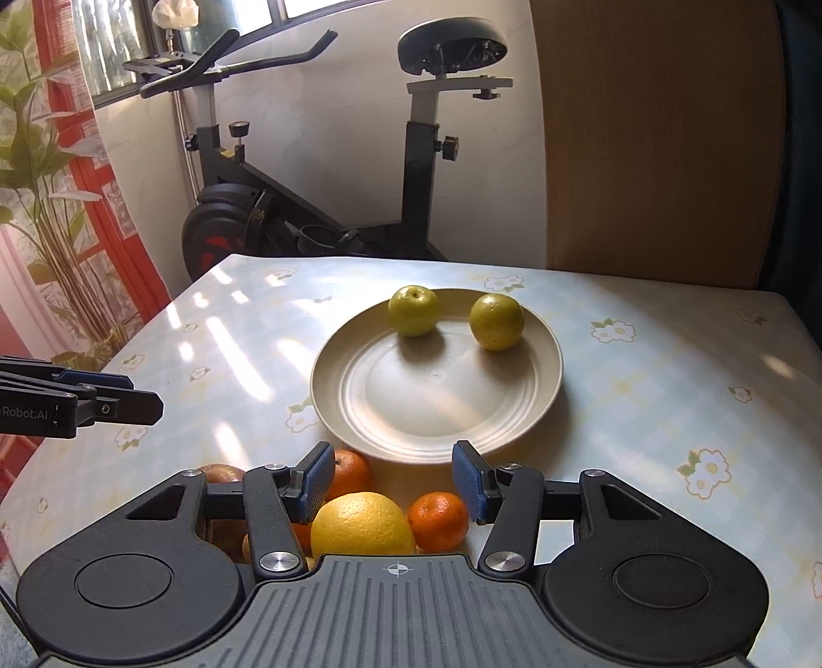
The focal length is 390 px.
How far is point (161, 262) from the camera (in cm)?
113.7
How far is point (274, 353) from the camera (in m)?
0.387
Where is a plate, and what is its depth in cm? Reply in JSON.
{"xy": [398, 397], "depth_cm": 30.5}
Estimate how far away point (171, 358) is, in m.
0.421
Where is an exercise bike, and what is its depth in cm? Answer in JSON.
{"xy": [244, 212], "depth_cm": 92.1}
